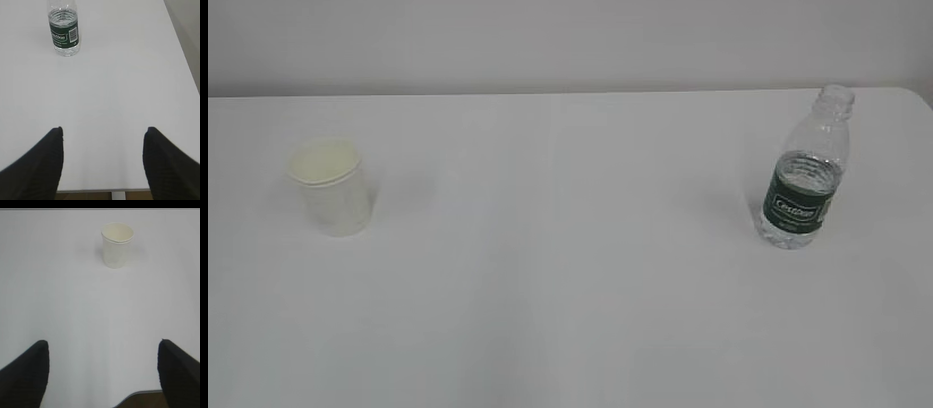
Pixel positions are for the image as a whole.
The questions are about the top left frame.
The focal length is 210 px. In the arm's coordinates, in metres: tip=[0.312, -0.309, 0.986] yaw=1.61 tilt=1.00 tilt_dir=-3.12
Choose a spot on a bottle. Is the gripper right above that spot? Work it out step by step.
Bottle: at (64, 28)
Spot straight below the gripper: (96, 188)
Offset right in the picture ~ -0.061 m
Offset up in the picture ~ 0.272 m
Picture right, in the arm's axes = (cos(yaw), sin(yaw)) = (cos(1.61), sin(1.61)) = (-0.039, 0.999)
Picture up, in the arm's axes = (-sin(yaw), cos(yaw)) = (-0.999, -0.039)
Move = offset right * picture right + offset up * picture up = -0.061 * (-0.039, 0.999) + 0.272 * (-0.999, -0.039) = (-0.269, -0.072) m
Goal = tip + move = (0.312, -0.309) + (-0.269, -0.072) = (0.043, -0.381) m
Distance to move = sqrt((-0.269)**2 + (-0.072)**2) = 0.278 m
Lined up (within 0.02 m)? 0.278 >= 0.02, so no
